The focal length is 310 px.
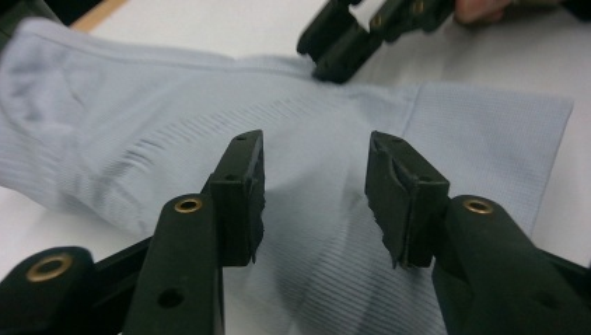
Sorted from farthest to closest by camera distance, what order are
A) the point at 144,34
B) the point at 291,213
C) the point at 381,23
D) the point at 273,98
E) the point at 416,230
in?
the point at 144,34 → the point at 273,98 → the point at 381,23 → the point at 291,213 → the point at 416,230

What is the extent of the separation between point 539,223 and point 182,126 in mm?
189

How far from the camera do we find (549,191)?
143 millimetres

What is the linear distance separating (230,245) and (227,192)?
15 millimetres

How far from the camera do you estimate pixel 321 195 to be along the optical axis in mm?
135

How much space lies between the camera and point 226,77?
0.21m

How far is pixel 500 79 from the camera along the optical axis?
0.19 metres

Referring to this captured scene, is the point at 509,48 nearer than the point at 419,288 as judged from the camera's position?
No

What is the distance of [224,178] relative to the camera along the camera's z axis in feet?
0.26

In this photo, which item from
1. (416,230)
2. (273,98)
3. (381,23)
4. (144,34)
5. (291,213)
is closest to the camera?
(416,230)

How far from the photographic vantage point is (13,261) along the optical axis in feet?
0.58

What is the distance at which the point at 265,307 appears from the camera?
0.11 meters

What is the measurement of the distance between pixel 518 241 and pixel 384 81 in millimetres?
161

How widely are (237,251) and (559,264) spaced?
74 mm

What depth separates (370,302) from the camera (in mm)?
97

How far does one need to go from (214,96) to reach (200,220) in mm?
142

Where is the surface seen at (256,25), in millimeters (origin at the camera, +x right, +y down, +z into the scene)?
(-36, -132, 283)

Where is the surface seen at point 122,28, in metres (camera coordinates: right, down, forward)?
(-0.192, -0.154, 0.335)

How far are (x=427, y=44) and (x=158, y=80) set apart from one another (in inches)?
7.62

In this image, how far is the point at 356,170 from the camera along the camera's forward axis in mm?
141

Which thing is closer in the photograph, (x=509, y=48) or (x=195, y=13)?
(x=509, y=48)

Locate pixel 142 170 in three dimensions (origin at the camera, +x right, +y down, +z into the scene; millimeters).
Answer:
(-84, 2, 166)
